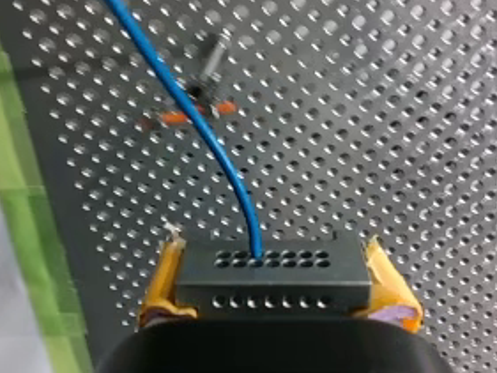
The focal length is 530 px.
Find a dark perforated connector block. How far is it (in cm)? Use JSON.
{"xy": [306, 281], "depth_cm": 10.9}
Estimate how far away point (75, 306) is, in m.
0.479
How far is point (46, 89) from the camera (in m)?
0.395
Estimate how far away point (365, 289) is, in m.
0.109
